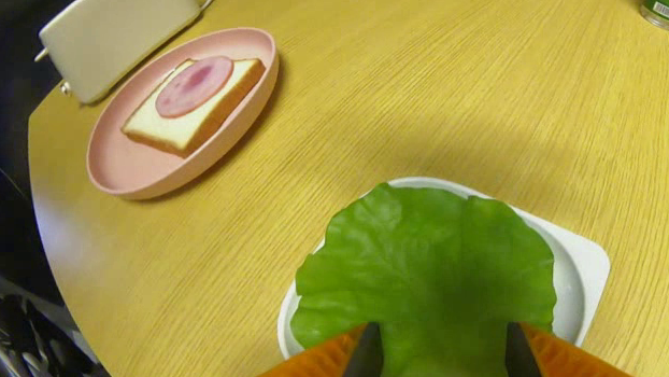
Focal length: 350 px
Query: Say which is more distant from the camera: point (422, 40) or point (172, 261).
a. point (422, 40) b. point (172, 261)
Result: a
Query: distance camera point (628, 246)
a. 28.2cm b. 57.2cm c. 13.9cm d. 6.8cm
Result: c
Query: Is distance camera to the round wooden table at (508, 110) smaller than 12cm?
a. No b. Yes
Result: a
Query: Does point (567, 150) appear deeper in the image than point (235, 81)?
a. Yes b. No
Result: b
